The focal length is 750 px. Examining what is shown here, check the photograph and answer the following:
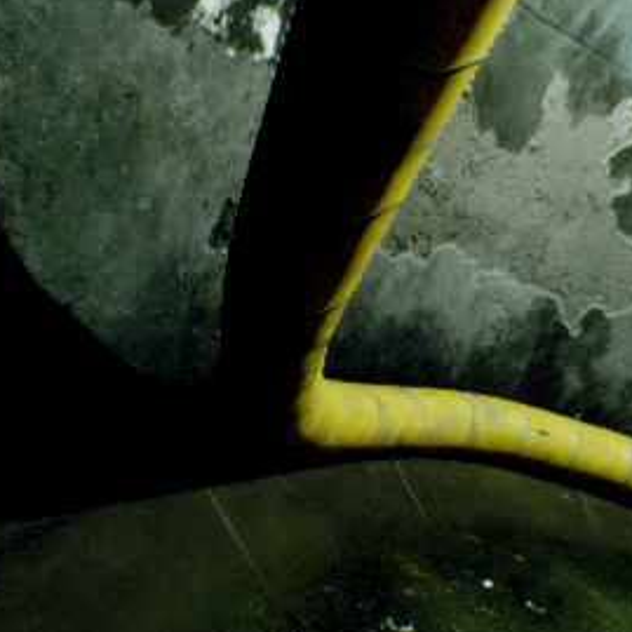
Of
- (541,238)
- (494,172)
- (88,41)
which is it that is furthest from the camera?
(541,238)

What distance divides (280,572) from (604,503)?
3065mm

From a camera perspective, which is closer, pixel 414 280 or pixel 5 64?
pixel 5 64

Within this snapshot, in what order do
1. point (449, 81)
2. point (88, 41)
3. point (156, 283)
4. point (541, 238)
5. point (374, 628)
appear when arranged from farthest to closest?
point (541, 238)
point (374, 628)
point (156, 283)
point (88, 41)
point (449, 81)

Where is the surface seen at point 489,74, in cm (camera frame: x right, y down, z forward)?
(104, -144, 447)

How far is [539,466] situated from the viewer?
534 cm

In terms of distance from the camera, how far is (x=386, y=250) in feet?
15.0

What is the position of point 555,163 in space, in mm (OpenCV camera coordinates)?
(1622, -1026, 5024)

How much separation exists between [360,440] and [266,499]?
2.39 ft

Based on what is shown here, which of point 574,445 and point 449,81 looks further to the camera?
point 574,445

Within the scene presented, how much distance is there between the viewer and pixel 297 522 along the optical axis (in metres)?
3.85

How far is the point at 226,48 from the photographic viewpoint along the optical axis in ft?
9.50

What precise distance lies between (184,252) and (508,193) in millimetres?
2572

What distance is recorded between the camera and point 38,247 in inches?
93.6

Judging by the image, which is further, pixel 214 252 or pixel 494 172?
pixel 494 172

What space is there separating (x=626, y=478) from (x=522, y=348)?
3.93 feet

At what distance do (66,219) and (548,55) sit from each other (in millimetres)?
3370

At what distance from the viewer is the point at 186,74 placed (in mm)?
2730

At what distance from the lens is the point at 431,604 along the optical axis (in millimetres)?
3764

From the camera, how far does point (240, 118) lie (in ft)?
10.4

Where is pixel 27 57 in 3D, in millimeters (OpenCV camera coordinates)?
(-741, -665, 1980)

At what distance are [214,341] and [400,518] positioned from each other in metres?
1.62

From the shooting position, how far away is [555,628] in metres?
4.19
